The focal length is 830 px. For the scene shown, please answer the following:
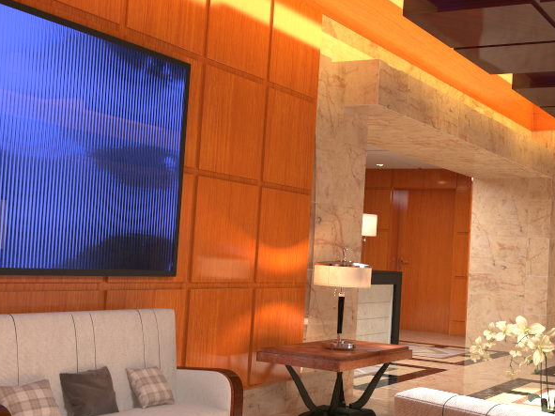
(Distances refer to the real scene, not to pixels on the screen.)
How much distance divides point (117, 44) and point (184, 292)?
5.74 feet

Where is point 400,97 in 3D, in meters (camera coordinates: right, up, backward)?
(1.19, 1.07, -7.99)

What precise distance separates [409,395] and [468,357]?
9.71 meters

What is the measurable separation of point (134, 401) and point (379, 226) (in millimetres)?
11164

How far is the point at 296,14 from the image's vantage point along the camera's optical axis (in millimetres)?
6969

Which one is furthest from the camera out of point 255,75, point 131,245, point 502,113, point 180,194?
point 502,113

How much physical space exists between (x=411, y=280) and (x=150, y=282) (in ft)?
35.1

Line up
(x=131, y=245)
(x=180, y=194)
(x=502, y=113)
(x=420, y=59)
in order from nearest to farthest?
(x=131, y=245) → (x=180, y=194) → (x=420, y=59) → (x=502, y=113)

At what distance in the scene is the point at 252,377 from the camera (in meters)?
6.55

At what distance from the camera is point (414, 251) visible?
15.7 metres

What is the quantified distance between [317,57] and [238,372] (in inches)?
110

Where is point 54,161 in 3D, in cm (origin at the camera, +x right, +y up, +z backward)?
(-125, 26, -481)

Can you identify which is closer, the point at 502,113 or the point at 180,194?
the point at 180,194

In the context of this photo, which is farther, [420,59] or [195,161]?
[420,59]

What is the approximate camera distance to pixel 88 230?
5034 mm

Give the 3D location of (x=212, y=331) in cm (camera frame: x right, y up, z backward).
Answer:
(-47, -90, -613)

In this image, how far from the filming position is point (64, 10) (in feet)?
16.2

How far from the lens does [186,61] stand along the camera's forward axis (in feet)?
19.1

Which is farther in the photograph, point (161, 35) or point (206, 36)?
point (206, 36)

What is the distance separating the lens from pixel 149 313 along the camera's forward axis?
519 centimetres

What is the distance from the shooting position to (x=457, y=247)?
1484 cm

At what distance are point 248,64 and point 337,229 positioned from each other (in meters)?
2.01

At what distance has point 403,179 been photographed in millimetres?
15545
